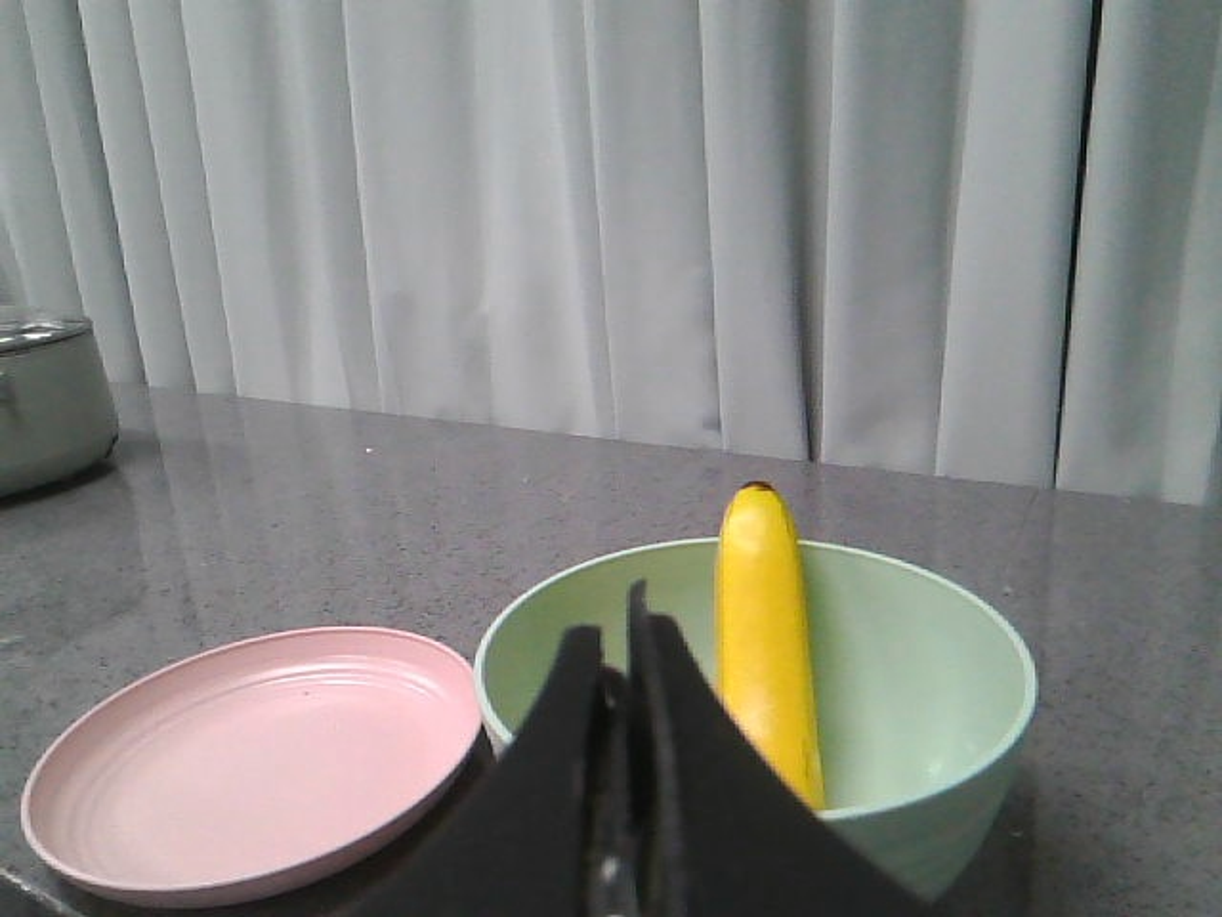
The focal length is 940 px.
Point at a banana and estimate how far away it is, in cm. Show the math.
Position in the image: (766, 642)
Edges: (715, 652), (810, 643)
Size in the image = √((810 - 715)² + (652 - 643)²) = 95 px
Physical size ≈ 4.0 cm
Depth = focal length × physical size / size in the image = 940 × 4.0 / 95 = 39.6 cm
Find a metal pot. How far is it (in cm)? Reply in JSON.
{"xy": [50, 402], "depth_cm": 88.5}
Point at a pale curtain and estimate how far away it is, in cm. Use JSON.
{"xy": [575, 211], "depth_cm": 89.5}
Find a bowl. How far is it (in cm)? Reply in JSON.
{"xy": [915, 686], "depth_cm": 39.5}
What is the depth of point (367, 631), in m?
0.53
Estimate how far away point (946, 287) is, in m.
0.77
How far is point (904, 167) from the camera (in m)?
0.75
